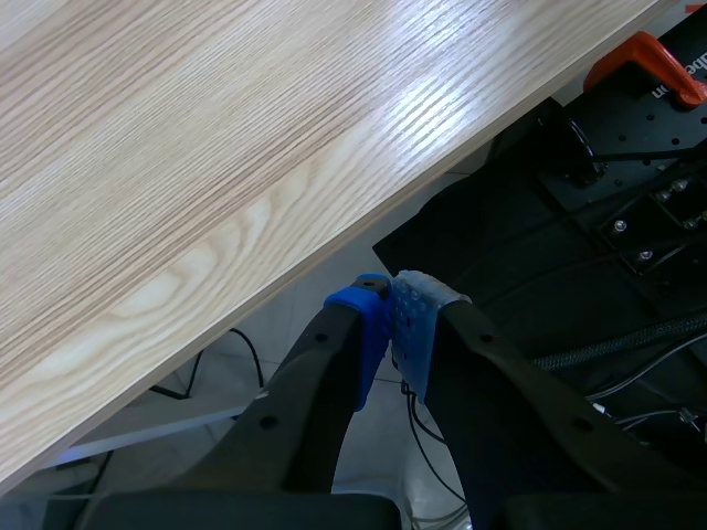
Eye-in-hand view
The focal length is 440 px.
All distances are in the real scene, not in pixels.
> The point at 598,421 is how far from the point at 193,255?
6.6 inches.
> The point at 43,163: less than 5 inches from camera?
No.
> Tell me whether the point at 598,421 is closer to the camera than the point at 340,24.
Yes.
> What distance separates the point at 193,255 from the camera?
7.5 inches.
> Along the viewing direction, how far away is the point at 545,257?
14.6 inches.
